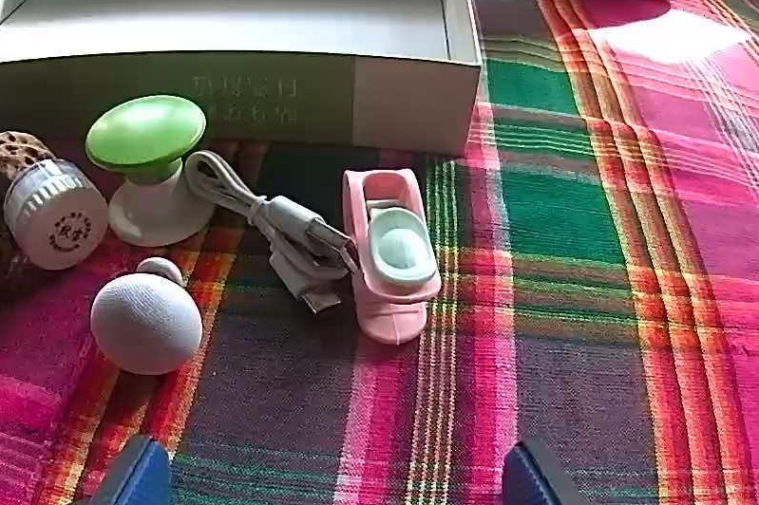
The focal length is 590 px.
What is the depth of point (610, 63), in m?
0.234
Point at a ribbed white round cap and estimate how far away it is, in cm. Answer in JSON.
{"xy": [52, 208], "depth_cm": 13.9}
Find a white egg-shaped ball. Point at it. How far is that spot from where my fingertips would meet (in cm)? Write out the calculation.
Where the fingertips would meet: at (336, 459), depth ≈ 12.9 cm
White egg-shaped ball: at (147, 324), depth ≈ 12.1 cm
Ahead = object depth - fingertip depth = 12.1 - 12.9 = -0.8 cm
Right of the fingertips ≈ -4.1 cm
Down from the fingertips ≈ -3.1 cm
Total distance = √(ahead² + right² + down²) = √((-0.8)² + (-4.1)² + (-3.1)²) = 5.2 cm
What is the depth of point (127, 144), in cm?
14.2
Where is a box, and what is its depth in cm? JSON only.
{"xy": [327, 28], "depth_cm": 23.7}
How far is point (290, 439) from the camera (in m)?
0.128
